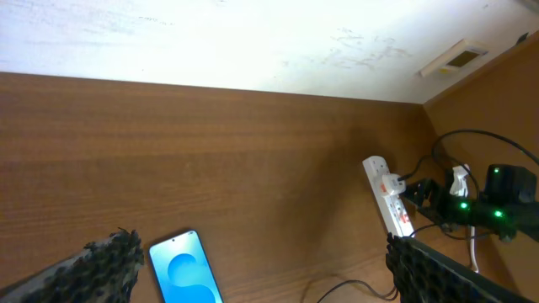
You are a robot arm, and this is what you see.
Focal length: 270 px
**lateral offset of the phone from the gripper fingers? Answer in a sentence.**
Compared with the fingertips, the phone sits off to the side by 12 cm to the left.

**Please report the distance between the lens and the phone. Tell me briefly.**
The phone lies at roughly 39 cm from the camera.

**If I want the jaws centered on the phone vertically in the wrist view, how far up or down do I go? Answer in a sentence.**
In the gripper frame, the vertical correction needed to align with the phone is 27 cm down.

